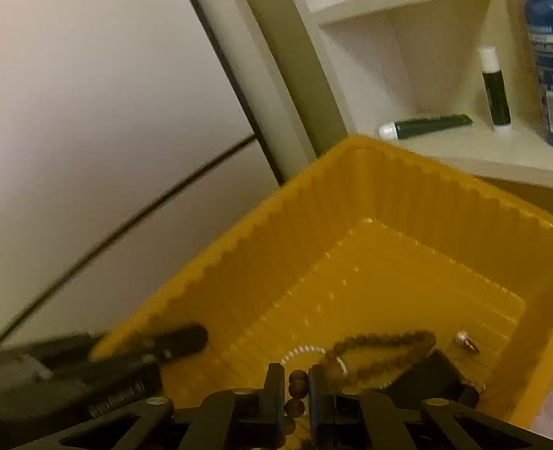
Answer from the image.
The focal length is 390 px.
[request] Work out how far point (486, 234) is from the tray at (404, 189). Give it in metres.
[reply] 0.074 metres.
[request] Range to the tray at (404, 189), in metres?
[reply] 0.303 metres.
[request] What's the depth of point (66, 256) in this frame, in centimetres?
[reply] 41.9 centimetres.
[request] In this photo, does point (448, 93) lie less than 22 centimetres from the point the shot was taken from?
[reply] No.
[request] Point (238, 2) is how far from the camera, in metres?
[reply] 0.424 metres.
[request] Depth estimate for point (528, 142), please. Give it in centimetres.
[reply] 25.3 centimetres.
